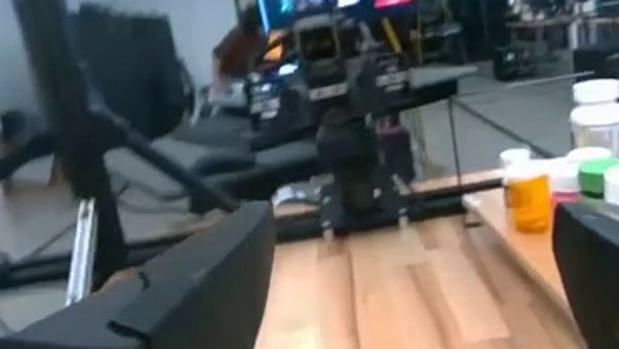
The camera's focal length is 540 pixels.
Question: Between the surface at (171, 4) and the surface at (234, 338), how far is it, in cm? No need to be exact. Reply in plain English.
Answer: The actual distance between the surface at (234, 338) and the surface at (171, 4) is close to 483 centimeters.

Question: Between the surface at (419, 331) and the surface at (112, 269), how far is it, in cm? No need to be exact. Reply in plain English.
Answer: The actual distance between the surface at (112, 269) and the surface at (419, 331) is close to 47 centimeters.

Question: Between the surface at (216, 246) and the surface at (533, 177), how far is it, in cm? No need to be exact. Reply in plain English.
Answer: The actual distance between the surface at (533, 177) and the surface at (216, 246) is close to 54 centimeters.

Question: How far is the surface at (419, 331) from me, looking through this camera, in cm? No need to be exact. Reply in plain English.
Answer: In this image, the depth of the surface at (419, 331) is roughly 52 centimeters.

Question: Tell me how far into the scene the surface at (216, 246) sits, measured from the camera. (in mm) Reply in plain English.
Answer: The range from the camera to the surface at (216, 246) is 86 millimeters.

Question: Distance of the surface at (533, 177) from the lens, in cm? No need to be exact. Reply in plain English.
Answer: Relative to the camera, the surface at (533, 177) sits at a depth of 56 centimeters.

